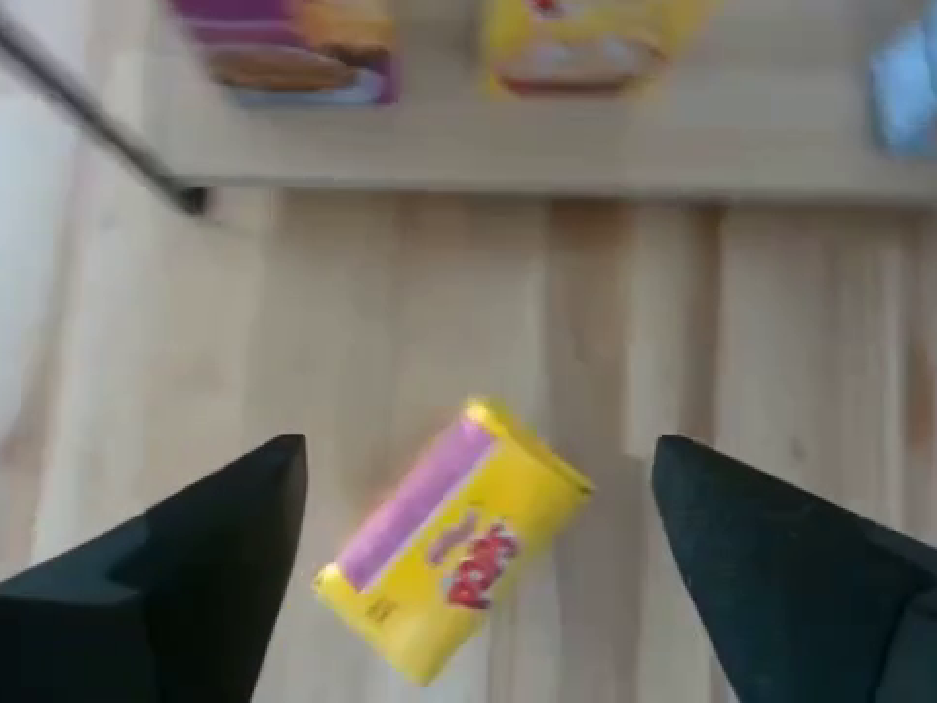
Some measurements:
If the robot picked up the pink Raisin Bran cereal box at pixel (295, 51), would it need to carry it left or right to reach the yellow cereal box at pixel (490, 495)?
a) right b) left
a
Going by the picture alone, is the pink Raisin Bran cereal box at pixel (295, 51) up or down from the yellow cereal box at pixel (490, 495)? Pick one.
a) up b) down
a
